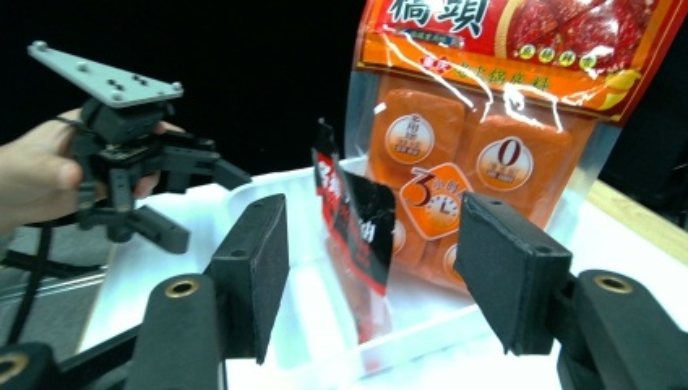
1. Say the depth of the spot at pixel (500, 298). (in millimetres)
around 81 mm
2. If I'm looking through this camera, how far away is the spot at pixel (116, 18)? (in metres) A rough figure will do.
around 0.90 m
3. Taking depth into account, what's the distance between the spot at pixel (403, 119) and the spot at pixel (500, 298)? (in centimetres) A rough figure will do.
around 19 cm
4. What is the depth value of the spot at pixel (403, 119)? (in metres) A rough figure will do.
around 0.25 m
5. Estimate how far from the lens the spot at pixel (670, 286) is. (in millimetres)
around 296 mm
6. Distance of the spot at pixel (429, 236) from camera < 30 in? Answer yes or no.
yes
